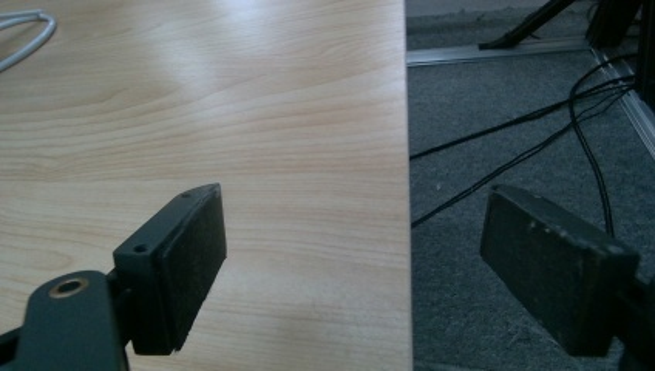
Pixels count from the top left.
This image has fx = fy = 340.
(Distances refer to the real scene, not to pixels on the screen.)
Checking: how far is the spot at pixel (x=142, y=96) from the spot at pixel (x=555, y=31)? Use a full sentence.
Going straight from the spot at pixel (x=142, y=96) to the spot at pixel (x=555, y=31) covers 157.8 centimetres.
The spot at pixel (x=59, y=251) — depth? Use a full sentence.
Along the camera's viewing axis, the spot at pixel (x=59, y=251) is 15.9 centimetres out.
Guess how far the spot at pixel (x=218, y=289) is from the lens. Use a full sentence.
The spot at pixel (x=218, y=289) lies at roughly 13.1 centimetres from the camera.
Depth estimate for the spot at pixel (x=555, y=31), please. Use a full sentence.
Looking through the camera, the spot at pixel (x=555, y=31) is about 130.0 centimetres away.
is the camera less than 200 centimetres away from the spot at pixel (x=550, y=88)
yep
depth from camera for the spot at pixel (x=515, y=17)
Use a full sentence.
The distance from the camera to the spot at pixel (x=515, y=17) is 142.6 centimetres.
